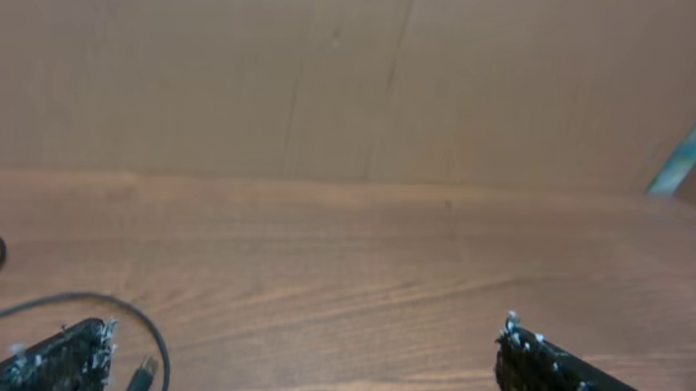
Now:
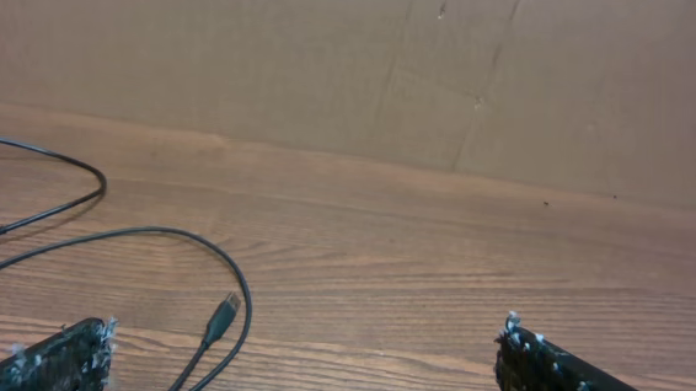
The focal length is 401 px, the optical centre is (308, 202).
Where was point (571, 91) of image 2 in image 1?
[460, 99]
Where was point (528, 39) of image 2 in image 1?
[417, 57]
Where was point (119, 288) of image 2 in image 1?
hidden
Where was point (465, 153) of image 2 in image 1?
[374, 163]
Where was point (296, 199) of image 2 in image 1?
[212, 236]
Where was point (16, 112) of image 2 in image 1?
out of view
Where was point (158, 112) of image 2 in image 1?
[59, 155]
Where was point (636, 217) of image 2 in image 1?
[525, 205]
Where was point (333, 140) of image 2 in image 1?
[247, 164]
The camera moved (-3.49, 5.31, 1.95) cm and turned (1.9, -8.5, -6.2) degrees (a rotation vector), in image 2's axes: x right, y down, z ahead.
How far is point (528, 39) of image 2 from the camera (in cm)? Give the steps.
In image 1: (417, 57)
Lens distortion: small
Corrected for the turn = (417, 57) rotated by (-1.9, 8.5, 6.2) degrees = (498, 81)
Disparity in y = 81 - 39 = 42 px
Pixels from centre = 81 - 202 = -121 px
Depth = (focal length * move down - pixels from centre * move ahead) / disparity = (401 * 5.31 - (-121) * 1.95) / 42 = (2129.31 - (-235.95)) / 42 = 2365.26 / 42 = 56.3 cm
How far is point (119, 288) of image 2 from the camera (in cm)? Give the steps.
In image 1: hidden, so can't triangulate
Depth by eye: about 31.7 cm
